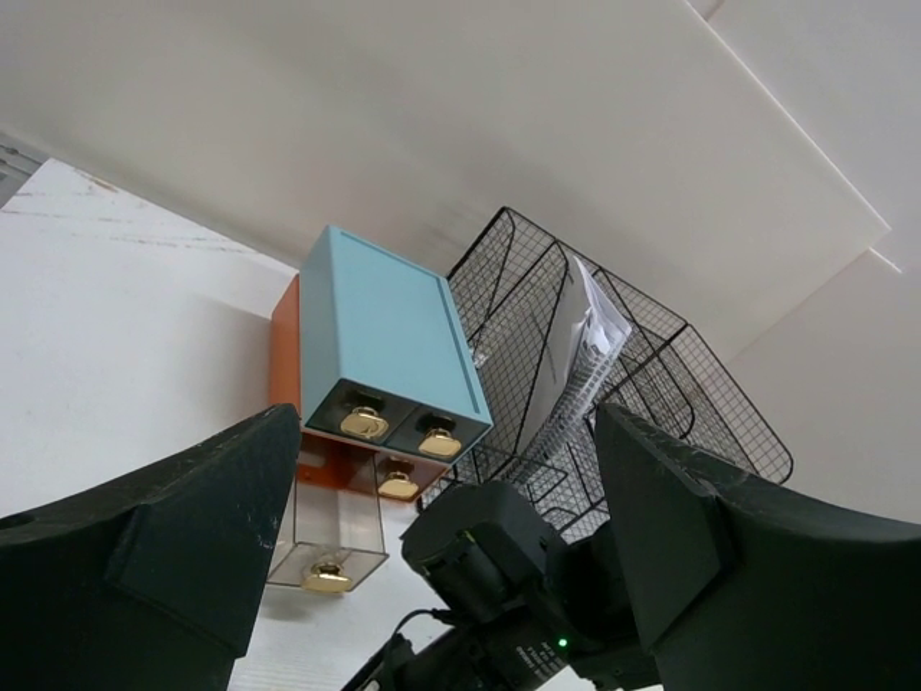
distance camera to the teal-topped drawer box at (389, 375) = 49 cm
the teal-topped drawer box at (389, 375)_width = 18 cm
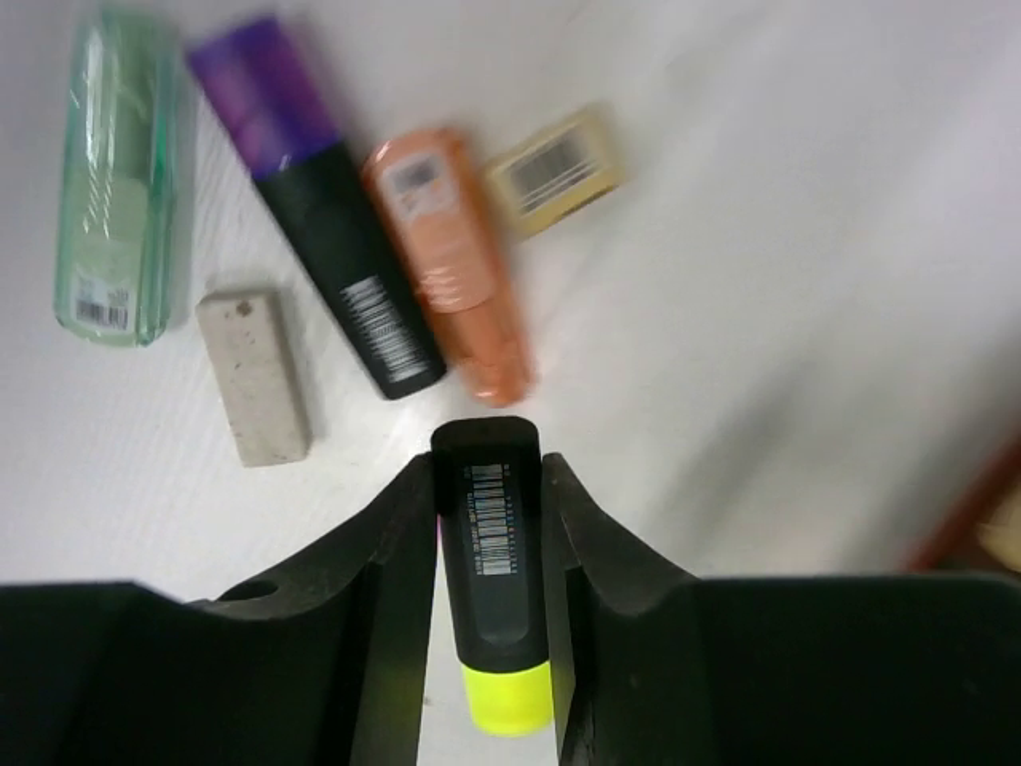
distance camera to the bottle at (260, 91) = 15 cm
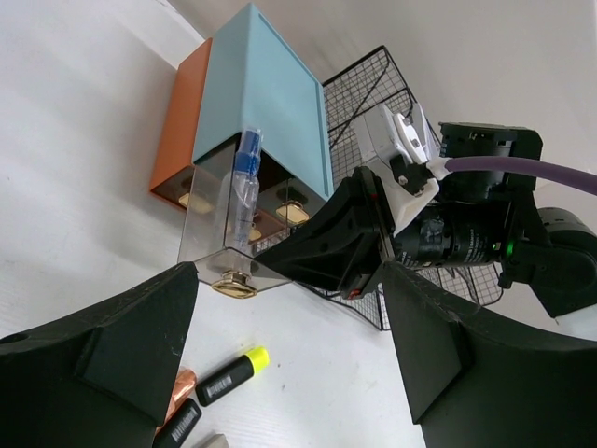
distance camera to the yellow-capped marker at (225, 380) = 38 cm
